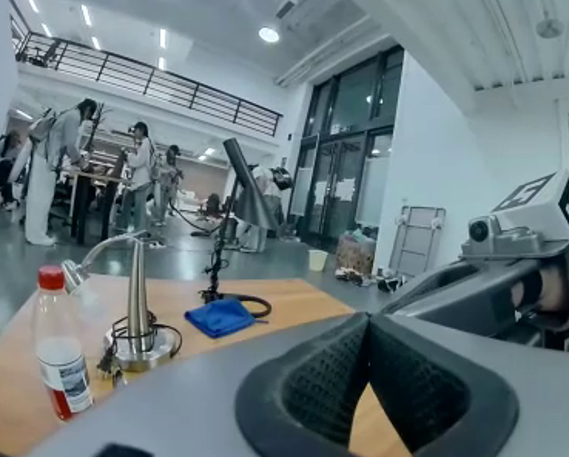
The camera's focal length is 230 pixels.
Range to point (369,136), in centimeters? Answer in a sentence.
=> Along the camera's viewing axis, point (369,136) is 382.0 cm out.
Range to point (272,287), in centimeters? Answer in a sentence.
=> Along the camera's viewing axis, point (272,287) is 100.7 cm out.
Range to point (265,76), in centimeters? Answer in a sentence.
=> Along the camera's viewing axis, point (265,76) is 577.1 cm out.
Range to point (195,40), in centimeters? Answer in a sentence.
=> Along the camera's viewing axis, point (195,40) is 485.2 cm out.
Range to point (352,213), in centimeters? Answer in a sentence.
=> Along the camera's viewing axis, point (352,213) is 400.0 cm out.
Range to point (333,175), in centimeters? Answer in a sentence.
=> Along the camera's viewing axis, point (333,175) is 462.7 cm out.
